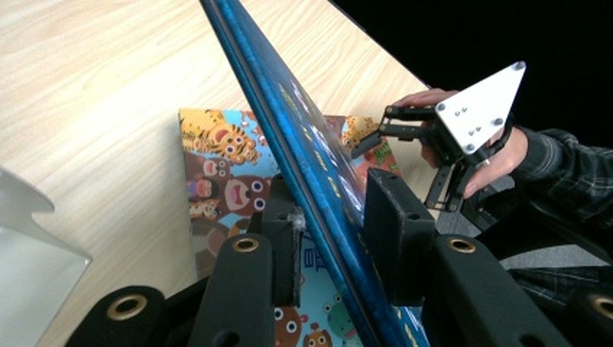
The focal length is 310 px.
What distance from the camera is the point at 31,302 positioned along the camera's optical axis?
227 mm

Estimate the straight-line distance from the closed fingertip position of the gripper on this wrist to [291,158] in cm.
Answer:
3.0

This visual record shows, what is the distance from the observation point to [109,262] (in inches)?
10.16

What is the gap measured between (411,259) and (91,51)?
38.9 centimetres

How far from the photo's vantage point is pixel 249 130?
336 mm

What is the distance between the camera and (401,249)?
0.076 m

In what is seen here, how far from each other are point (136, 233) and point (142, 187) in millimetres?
44

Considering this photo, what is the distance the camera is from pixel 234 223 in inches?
11.16

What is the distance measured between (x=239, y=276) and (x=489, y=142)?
12.76 inches

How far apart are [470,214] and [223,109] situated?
1445mm

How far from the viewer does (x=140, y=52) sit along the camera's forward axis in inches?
13.94

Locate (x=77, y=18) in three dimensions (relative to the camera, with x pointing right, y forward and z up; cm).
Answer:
(-24.9, 33.9, 17.0)

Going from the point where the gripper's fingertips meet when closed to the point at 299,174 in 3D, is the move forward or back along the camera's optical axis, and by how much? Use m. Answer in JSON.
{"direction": "back", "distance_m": 0.026}

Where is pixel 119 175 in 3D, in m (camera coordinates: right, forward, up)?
(-0.174, 0.290, -0.002)

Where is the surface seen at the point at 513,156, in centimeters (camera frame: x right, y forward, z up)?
(23.5, 35.3, 1.9)

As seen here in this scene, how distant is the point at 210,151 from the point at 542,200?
46.8 centimetres

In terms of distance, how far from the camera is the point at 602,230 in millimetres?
467

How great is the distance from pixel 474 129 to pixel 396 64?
319mm

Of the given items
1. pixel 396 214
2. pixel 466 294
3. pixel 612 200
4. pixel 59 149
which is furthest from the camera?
pixel 612 200

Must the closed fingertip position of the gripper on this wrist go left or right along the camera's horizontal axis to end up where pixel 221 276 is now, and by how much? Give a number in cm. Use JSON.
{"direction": "left", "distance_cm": 2.6}

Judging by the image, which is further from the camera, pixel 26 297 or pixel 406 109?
pixel 406 109

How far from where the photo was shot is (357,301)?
3.05 inches

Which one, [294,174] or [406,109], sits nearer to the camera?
[294,174]

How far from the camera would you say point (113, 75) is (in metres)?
0.329

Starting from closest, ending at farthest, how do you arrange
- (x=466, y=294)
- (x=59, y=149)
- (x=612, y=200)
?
1. (x=466, y=294)
2. (x=59, y=149)
3. (x=612, y=200)

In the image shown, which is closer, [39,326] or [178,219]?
[39,326]

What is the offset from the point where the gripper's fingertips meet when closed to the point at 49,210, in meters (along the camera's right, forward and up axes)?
(-0.142, 0.047, -0.011)
